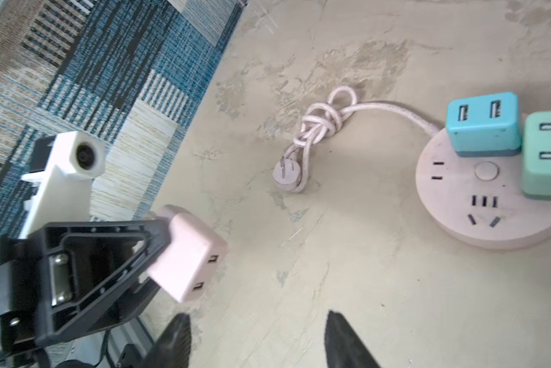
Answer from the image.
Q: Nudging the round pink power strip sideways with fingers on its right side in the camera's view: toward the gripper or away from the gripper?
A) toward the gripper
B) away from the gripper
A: A
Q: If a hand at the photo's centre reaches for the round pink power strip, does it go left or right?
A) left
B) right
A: B
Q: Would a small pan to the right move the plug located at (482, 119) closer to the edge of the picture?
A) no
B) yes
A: A
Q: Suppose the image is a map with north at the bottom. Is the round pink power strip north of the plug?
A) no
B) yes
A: B
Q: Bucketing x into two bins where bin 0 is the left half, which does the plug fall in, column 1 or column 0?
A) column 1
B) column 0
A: A
